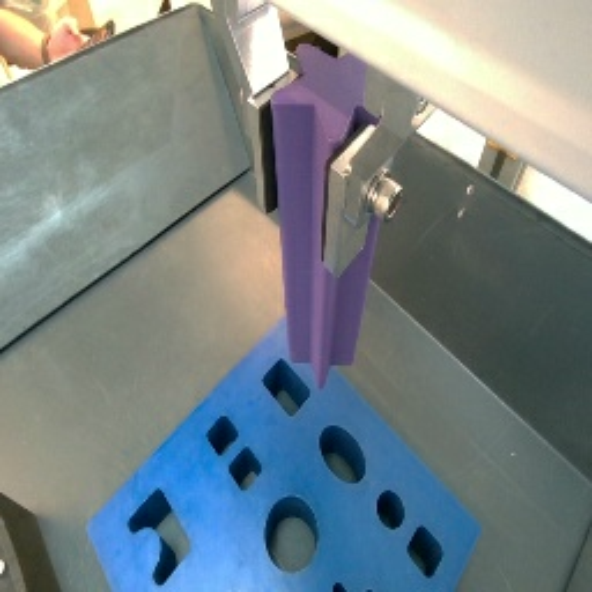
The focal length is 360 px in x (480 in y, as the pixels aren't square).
1. Depth to point (255, 128), please. Round it.
5 in
2. Give me the depth of point (334, 132). Round it.
4 in
3. Give me the range from the camera to point (130, 204). Round it.
20 in
4. How far is point (63, 285) from me, looking through this camera? Round it.
18 in
